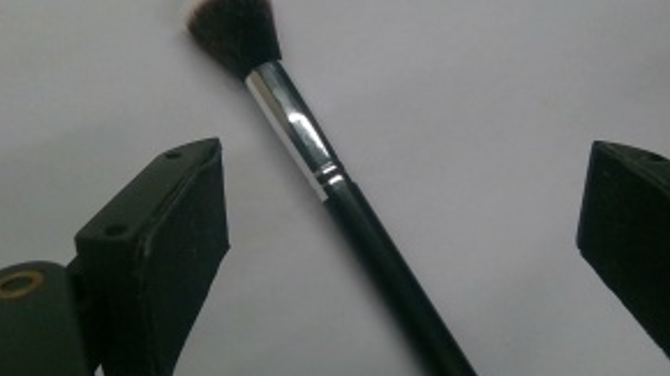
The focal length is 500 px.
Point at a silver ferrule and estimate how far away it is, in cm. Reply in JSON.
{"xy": [276, 95], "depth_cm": 15.8}
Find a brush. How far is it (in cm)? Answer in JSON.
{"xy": [232, 21], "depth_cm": 15.8}
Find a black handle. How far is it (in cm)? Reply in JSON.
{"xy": [437, 347], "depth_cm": 14.3}
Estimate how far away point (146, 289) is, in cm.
6.7
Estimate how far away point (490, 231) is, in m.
0.17
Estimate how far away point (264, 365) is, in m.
0.14
